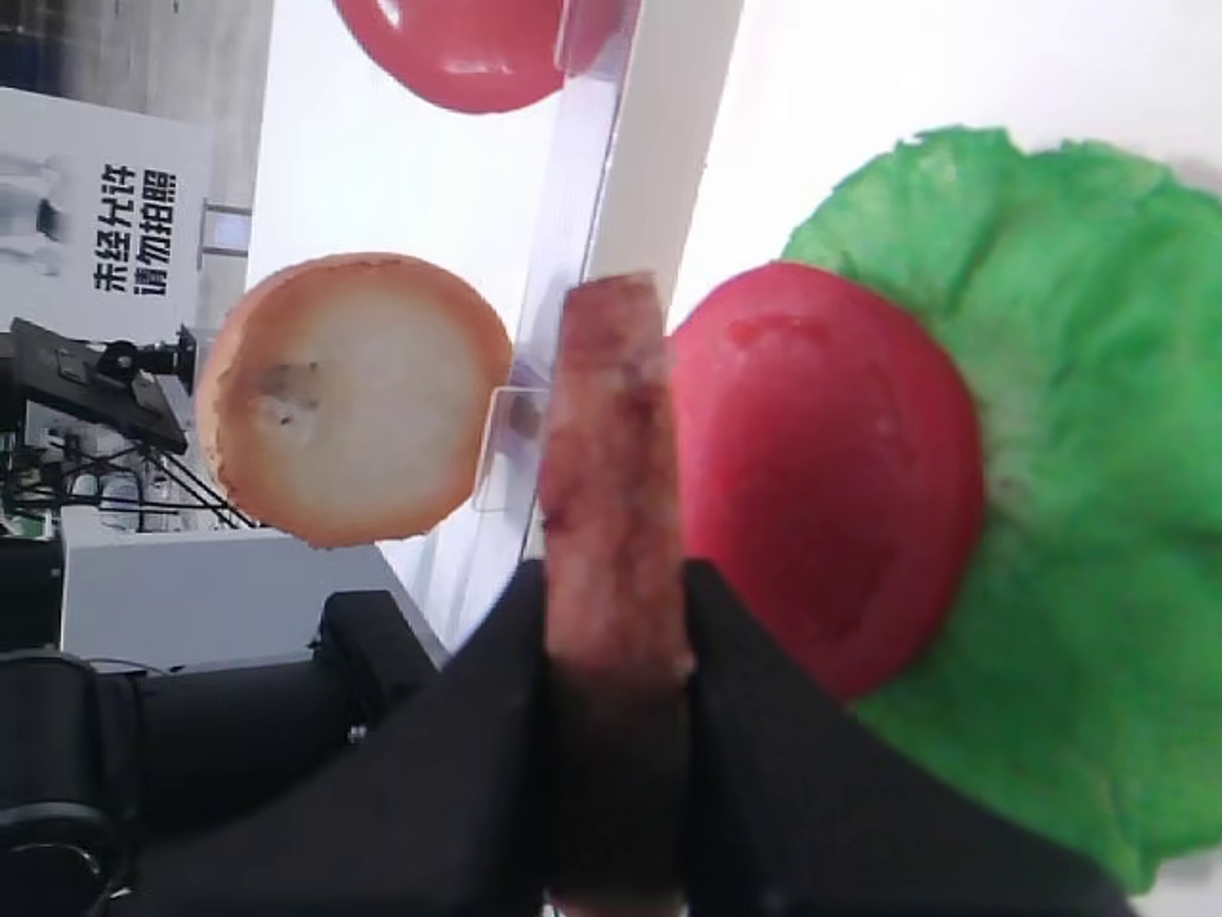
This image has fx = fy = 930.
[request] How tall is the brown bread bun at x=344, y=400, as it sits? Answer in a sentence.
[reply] The brown bread bun at x=344, y=400 stands 10cm high.
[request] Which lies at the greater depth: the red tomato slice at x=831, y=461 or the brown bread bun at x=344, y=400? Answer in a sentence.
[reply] In this photo, of the red tomato slice at x=831, y=461 and the brown bread bun at x=344, y=400, the more distant one is the brown bread bun.
